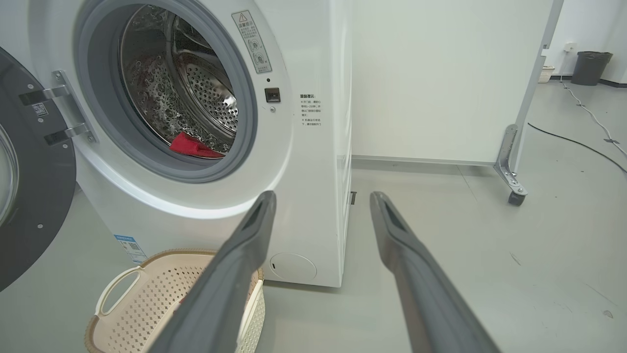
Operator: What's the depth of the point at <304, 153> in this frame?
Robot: Approx. 354 millimetres.
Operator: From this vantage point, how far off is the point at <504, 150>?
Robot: Approx. 816 millimetres.
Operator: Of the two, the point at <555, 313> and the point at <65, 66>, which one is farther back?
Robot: The point at <555, 313>.
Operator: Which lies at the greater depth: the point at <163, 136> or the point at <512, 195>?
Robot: The point at <512, 195>.
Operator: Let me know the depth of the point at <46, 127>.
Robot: Approx. 361 millimetres.
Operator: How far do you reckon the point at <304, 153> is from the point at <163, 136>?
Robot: Approx. 346 millimetres.
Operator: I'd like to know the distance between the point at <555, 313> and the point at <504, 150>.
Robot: Approx. 537 millimetres.
